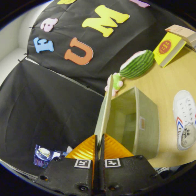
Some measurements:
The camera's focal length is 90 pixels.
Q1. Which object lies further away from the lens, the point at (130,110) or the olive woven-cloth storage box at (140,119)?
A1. Looks like the point at (130,110).

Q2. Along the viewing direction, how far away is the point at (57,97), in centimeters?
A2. It's about 105.8 centimeters away.

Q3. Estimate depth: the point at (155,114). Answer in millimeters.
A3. That's 300 millimeters.

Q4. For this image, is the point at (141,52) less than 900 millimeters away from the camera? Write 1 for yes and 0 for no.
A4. 1

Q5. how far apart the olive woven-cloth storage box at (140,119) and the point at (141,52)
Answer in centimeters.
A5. Around 52.1 centimeters.

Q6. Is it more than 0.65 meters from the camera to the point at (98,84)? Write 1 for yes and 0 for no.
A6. 1

